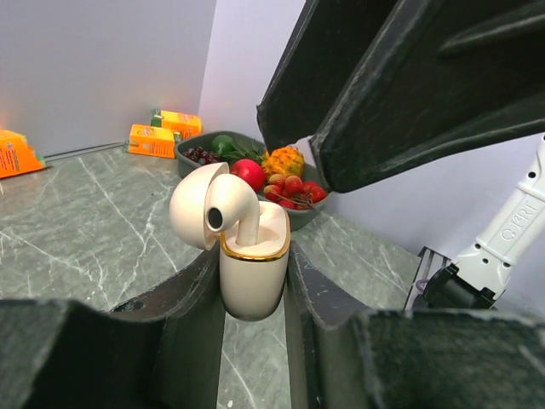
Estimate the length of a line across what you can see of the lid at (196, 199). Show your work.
Actual span ≈ 2.4 cm
Edges: (190, 245), (202, 167)
Span in the image = √((202 − 190)² + (245 − 167)²) = 79 px
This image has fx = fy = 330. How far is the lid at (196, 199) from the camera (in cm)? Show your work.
Distance = focal length × actual span / span in the image = 330 × 2.4 / 79 = 10.0 cm
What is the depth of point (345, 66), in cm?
11.0
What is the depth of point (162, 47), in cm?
78.9
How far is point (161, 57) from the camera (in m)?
0.80
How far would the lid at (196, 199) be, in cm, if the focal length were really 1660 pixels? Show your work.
Distance = focal length × actual span / span in the image = 1660 × 2.4 / 79 = 50.4 cm
